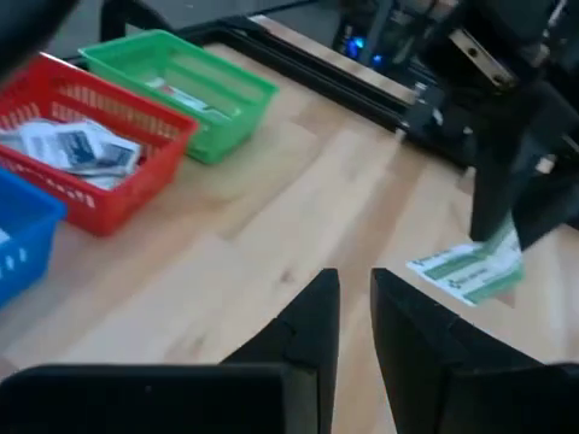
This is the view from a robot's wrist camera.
distant one of pixel (74, 75), pixel (129, 327) = pixel (74, 75)
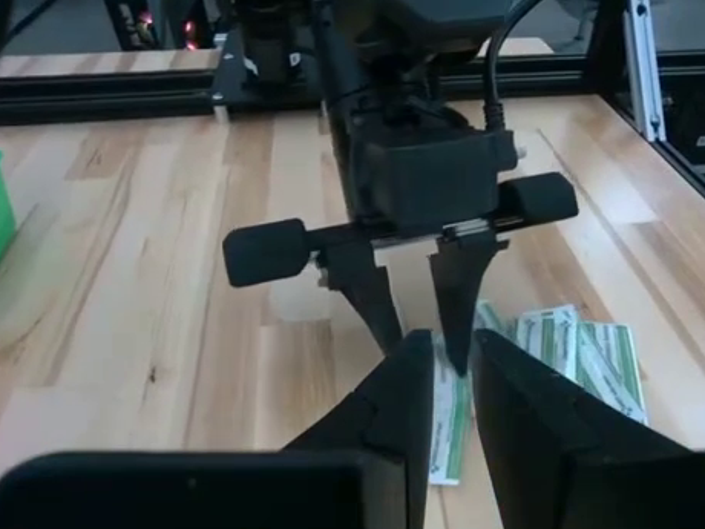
distant one of pixel (678, 206), pixel (94, 19) = pixel (94, 19)
